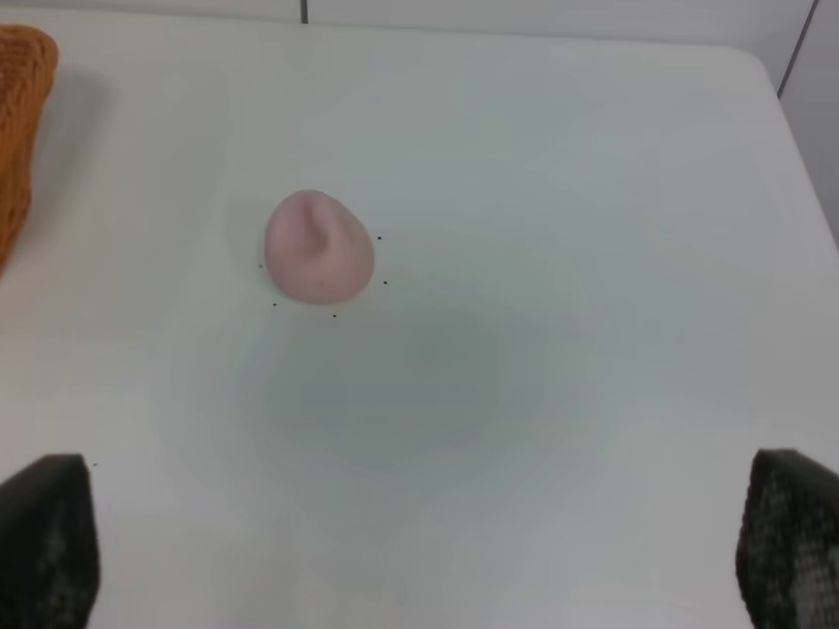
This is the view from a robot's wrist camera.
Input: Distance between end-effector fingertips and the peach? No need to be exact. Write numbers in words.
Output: thirty-seven centimetres
